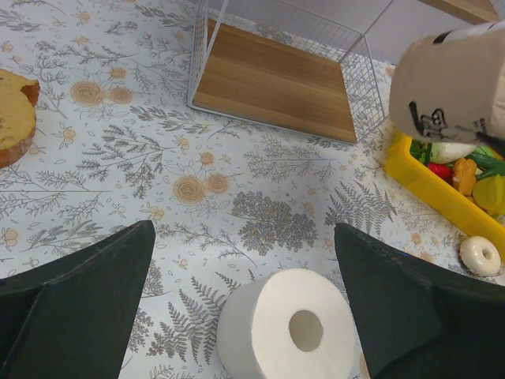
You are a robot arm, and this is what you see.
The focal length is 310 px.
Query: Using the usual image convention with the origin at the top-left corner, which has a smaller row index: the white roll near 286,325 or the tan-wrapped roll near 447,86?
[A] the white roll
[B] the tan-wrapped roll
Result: B
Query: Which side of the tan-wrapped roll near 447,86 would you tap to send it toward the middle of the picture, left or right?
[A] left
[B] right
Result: B
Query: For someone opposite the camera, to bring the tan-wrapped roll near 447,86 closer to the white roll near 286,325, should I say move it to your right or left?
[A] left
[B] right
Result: B
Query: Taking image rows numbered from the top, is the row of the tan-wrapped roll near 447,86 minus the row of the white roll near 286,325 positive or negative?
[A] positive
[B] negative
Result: B
